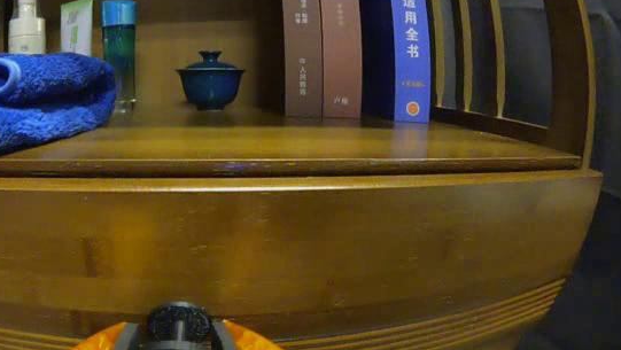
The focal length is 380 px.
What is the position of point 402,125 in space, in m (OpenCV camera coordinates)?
(0.082, -0.047, 0.319)

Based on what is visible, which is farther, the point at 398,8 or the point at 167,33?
the point at 167,33

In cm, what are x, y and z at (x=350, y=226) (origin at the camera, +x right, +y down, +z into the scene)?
(1.8, 2.4, 15.6)

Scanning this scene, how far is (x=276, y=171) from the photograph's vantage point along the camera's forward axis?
0.15m

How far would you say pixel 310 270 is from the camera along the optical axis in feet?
0.51

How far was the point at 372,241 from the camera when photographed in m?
0.16

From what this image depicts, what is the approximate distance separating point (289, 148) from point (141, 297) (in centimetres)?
10.4

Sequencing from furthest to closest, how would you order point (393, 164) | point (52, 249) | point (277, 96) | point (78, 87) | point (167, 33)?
point (277, 96), point (167, 33), point (78, 87), point (393, 164), point (52, 249)

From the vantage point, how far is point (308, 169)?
161mm

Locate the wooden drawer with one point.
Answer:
(193, 262)

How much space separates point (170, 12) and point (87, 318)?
1.441 feet

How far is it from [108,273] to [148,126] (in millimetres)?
144

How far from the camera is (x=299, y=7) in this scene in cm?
31.8

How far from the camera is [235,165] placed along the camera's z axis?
0.15 meters

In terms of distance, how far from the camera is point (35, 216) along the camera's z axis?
115 millimetres

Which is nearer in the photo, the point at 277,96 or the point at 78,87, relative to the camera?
the point at 78,87

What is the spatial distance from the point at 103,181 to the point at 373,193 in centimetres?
10.9

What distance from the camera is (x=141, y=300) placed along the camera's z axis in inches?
5.32

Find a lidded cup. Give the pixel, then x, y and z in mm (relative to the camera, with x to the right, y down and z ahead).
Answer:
(210,79), at (-94, -109, 351)

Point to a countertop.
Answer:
(262, 147)
